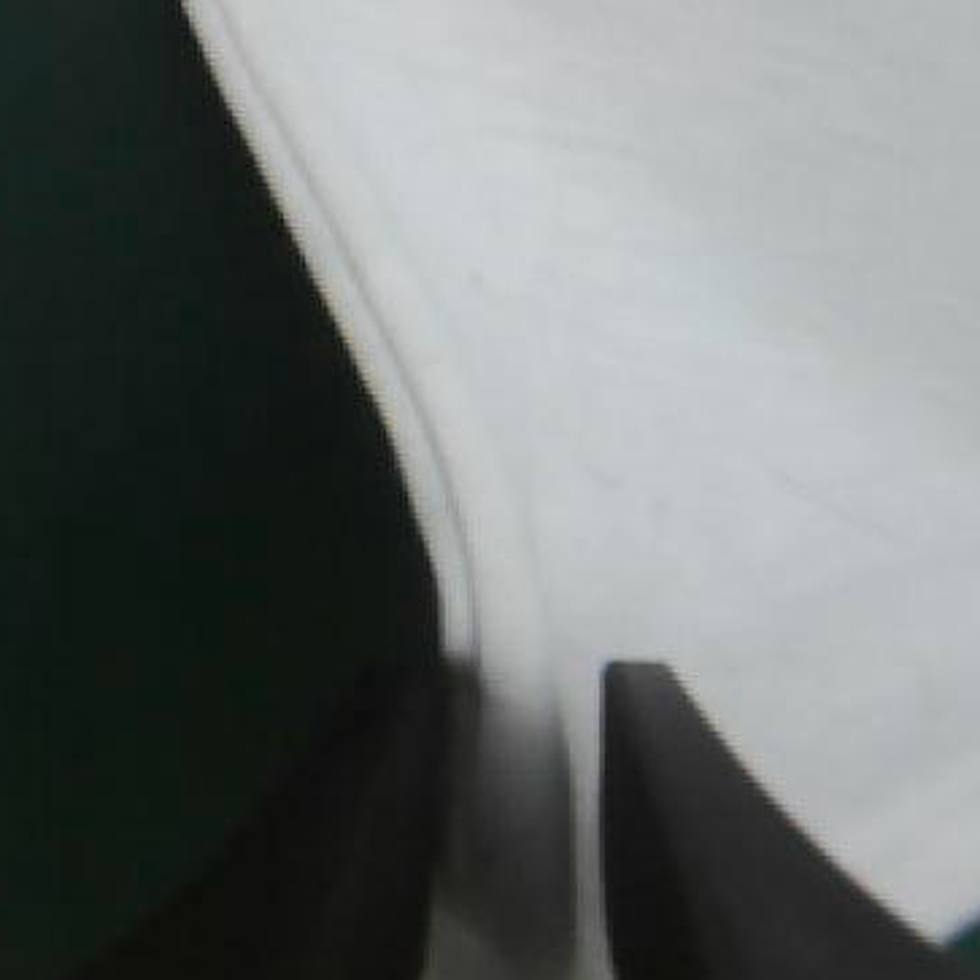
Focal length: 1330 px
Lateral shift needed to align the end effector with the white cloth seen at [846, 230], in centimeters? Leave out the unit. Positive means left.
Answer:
-4.2
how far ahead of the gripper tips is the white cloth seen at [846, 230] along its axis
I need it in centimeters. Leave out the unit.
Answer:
6.9
